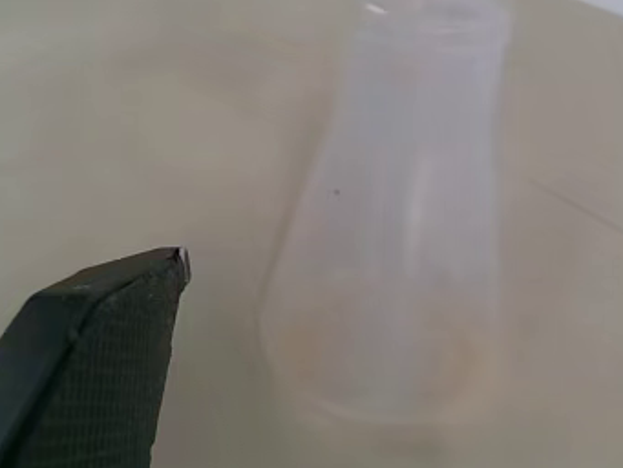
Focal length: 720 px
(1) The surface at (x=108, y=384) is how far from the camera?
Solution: 77 mm
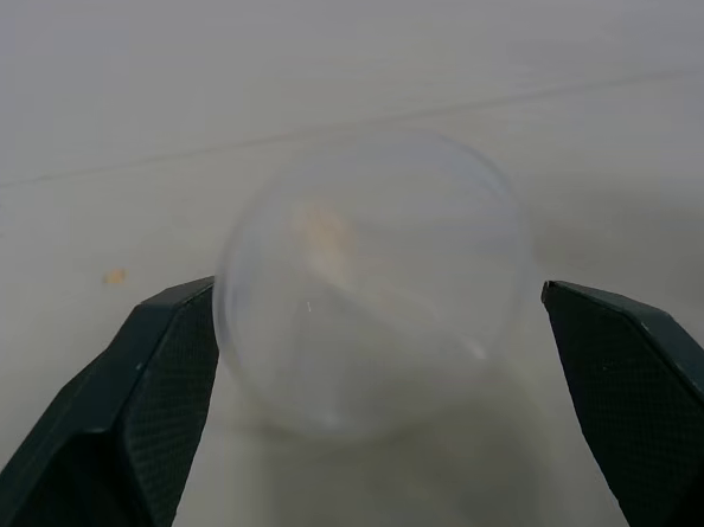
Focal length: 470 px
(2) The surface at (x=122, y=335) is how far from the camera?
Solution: 69 mm
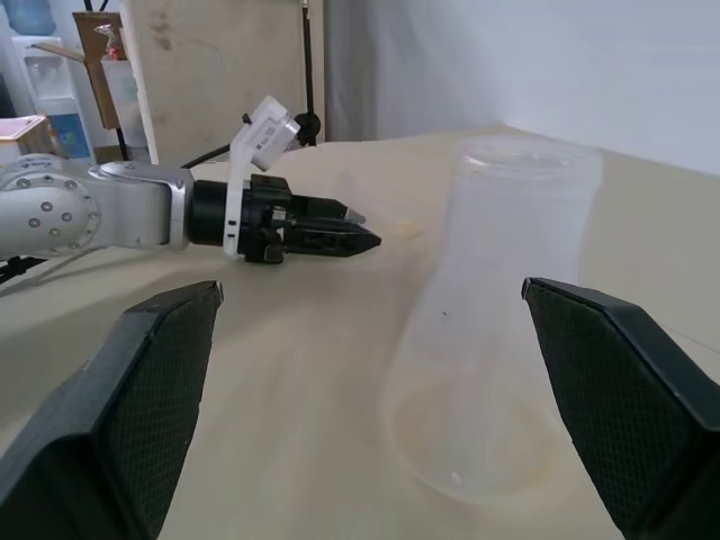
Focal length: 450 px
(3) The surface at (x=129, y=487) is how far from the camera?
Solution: 60 mm
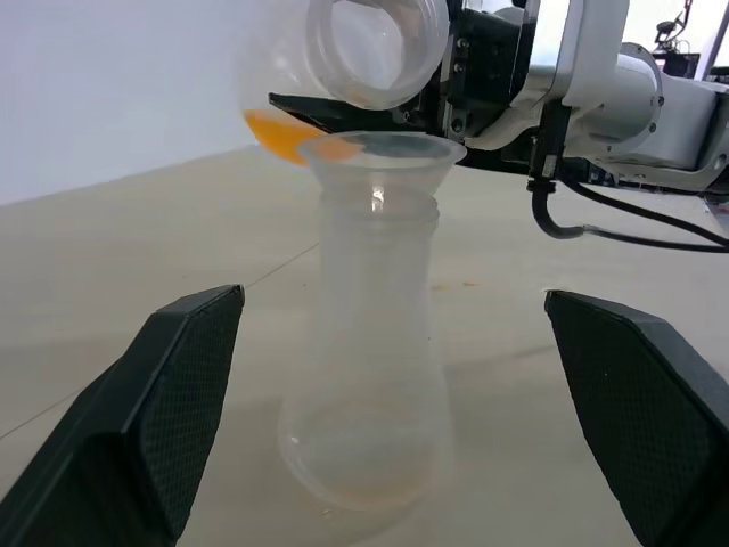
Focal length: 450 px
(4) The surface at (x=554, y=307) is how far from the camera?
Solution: 100 mm
